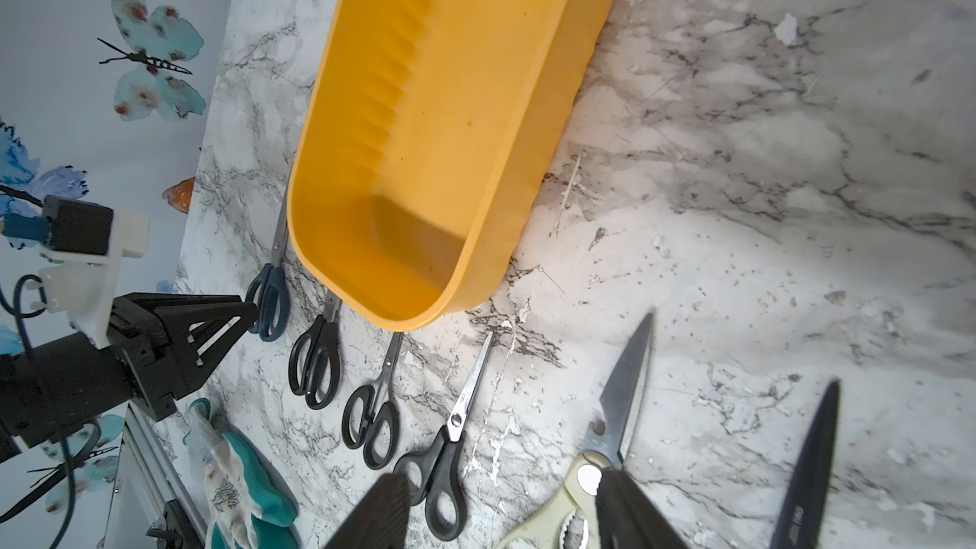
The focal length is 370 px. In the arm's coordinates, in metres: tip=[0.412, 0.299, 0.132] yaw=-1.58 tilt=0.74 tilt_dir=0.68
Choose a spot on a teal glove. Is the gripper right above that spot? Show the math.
Teal glove: at (250, 543)
Spot straight below the gripper: (604, 407)
Gap right in the image ≈ -0.324 m
Gap up in the image ≈ -0.150 m
Image right, in the arm's axes = (cos(yaw), sin(yaw)) = (cos(-1.58), sin(-1.58)) = (-0.009, -1.000)
Image up, in the arm's axes = (-sin(yaw), cos(yaw)) = (1.000, -0.009)
Move = gap right · image right + gap up · image up = -0.324 · (-0.009, -1.000) + (-0.150) · (1.000, -0.009) = (-0.147, 0.325) m
New position = tip + move = (0.412, 0.299) + (-0.147, 0.325) = (0.265, 0.624) m
Length of the move = √((-0.147)² + 0.325²) = 0.357 m
Lined up (within 0.02 m)? 0.357 ≥ 0.02, so no
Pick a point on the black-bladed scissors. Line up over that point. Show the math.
Black-bladed scissors: at (319, 340)
Spot straight below the gripper: (604, 407)
Gap right in the image ≈ -0.245 m
Gap up in the image ≈ 0.026 m
Image right, in the arm's axes = (cos(yaw), sin(yaw)) = (cos(-1.58), sin(-1.58)) = (-0.009, -1.000)
Image up, in the arm's axes = (-sin(yaw), cos(yaw)) = (1.000, -0.009)
Move = gap right · image right + gap up · image up = -0.245 · (-0.009, -1.000) + 0.026 · (1.000, -0.009) = (0.028, 0.245) m
New position = tip + move = (0.412, 0.299) + (0.028, 0.245) = (0.440, 0.544) m
Length of the move = √(0.028² + 0.245²) = 0.247 m
Lined up before moving (within 0.02 m)? 0.247 ≥ 0.02, so no
